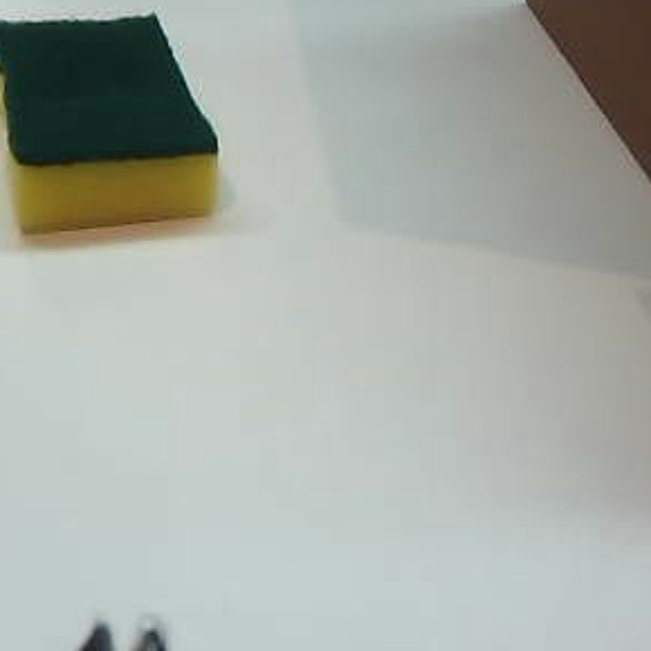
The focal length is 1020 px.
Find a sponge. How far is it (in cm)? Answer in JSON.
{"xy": [111, 140], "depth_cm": 34.4}
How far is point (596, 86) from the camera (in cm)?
43.8
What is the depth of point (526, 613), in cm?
23.9
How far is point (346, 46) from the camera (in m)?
0.473
